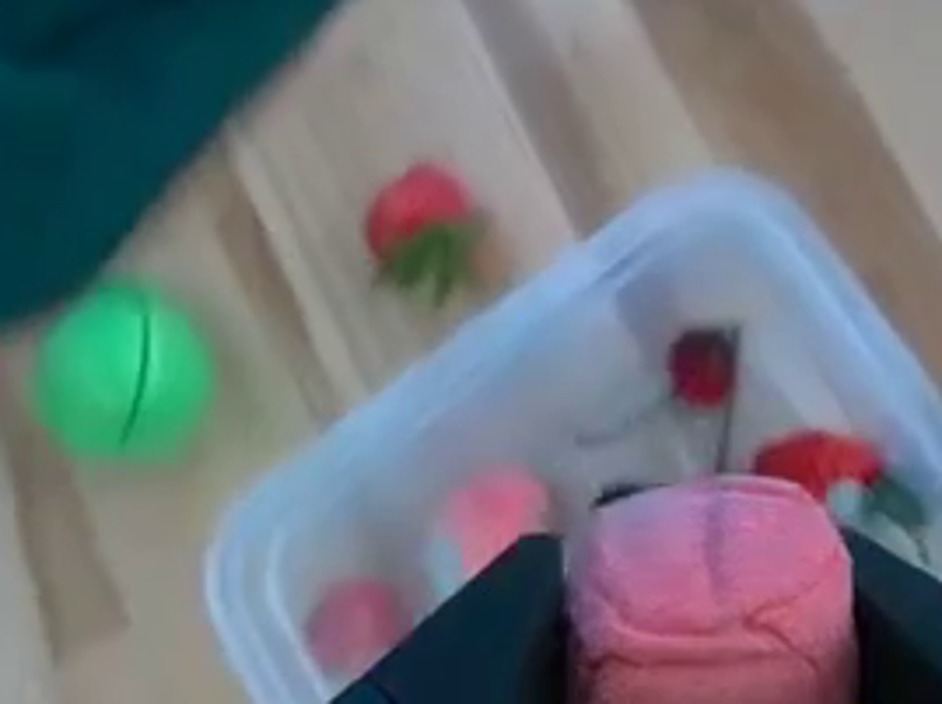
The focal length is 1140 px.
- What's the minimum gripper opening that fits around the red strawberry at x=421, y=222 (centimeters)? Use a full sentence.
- To grasp the red strawberry at x=421, y=222, the gripper must open about 4 cm.
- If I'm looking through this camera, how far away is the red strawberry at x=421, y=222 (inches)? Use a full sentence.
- The red strawberry at x=421, y=222 is at a depth of 13 in.
